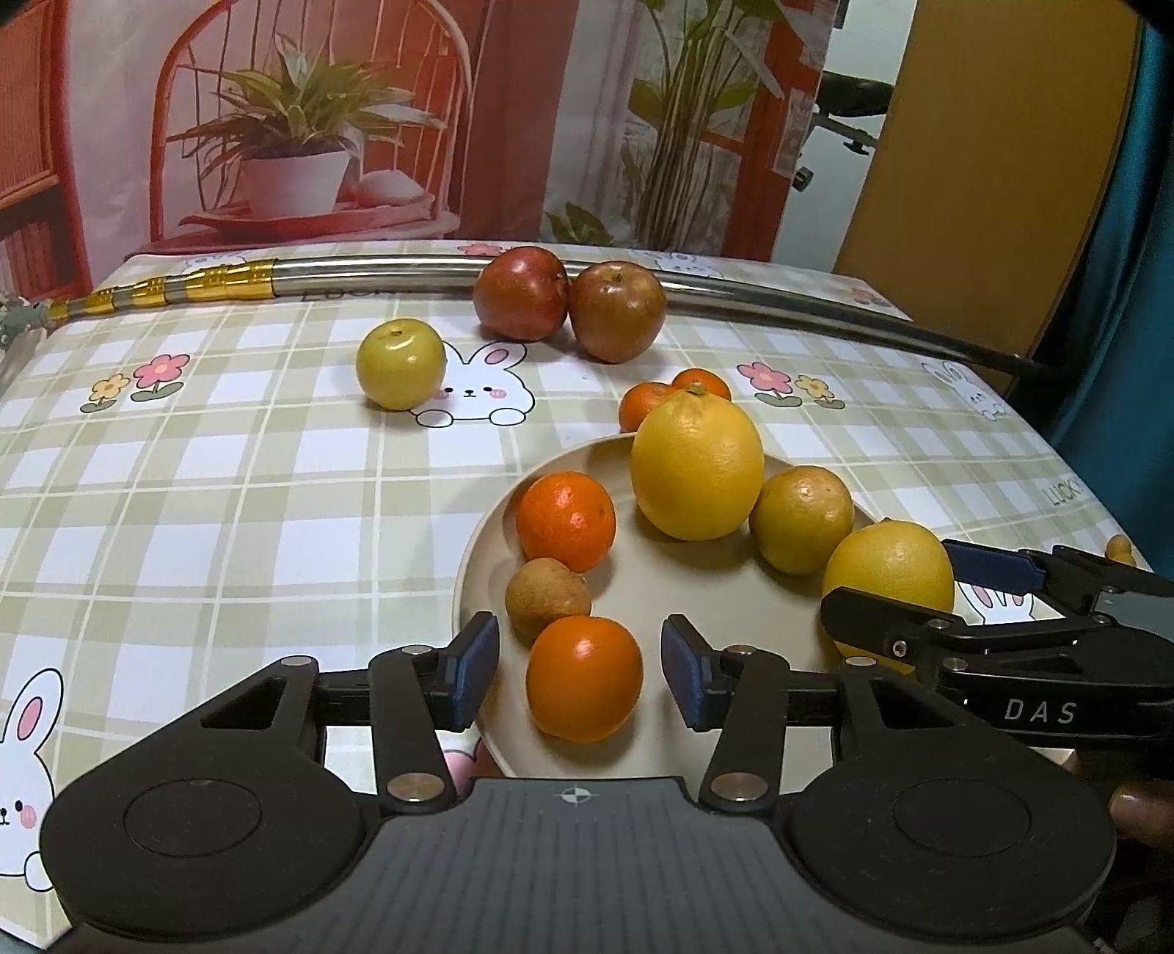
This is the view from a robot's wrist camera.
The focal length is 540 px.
Prompt: If a spotlight sweeping sideways lit the yellow-green fruit at (x=401, y=359) first and then the orange at (x=585, y=671), which way was it moving, right or left?
Response: Right

Prompt: If I drag the yellow-green fruit at (x=401, y=359) straight toward the orange at (x=585, y=671), which way does it move in the image, left or right?
Response: Right

